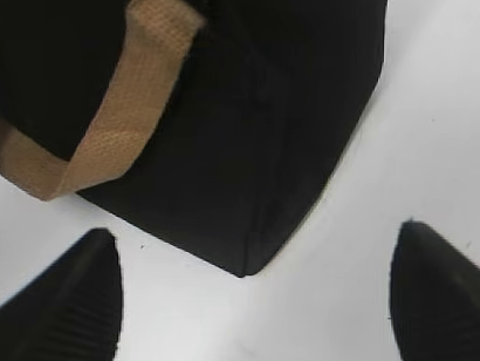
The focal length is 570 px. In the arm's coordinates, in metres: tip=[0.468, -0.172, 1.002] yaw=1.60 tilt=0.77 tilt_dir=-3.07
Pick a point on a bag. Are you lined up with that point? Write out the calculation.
Bag: at (165, 56)
Spot straight below the gripper: (267, 330)
Gap right in the picture ≈ -0.031 m
Gap up in the picture ≈ 0.079 m
Picture right, in the arm's axes = (cos(yaw), sin(yaw)) = (cos(1.60), sin(1.60)) = (-0.029, 1.000)
Picture up, in the arm's axes = (-sin(yaw), cos(yaw)) = (-1.000, -0.029)
Move = gap right × picture right + gap up × picture up = -0.031 × (-0.029, 1.000) + 0.079 × (-1.000, -0.029) = (-0.078, -0.033) m
Target = tip + move = (0.468, -0.172) + (-0.078, -0.033) = (0.390, -0.205) m
Length of the move = √((-0.078)² + (-0.033)²) = 0.085 m
Lined up (within 0.02 m)? 0.085 ≥ 0.02, so no
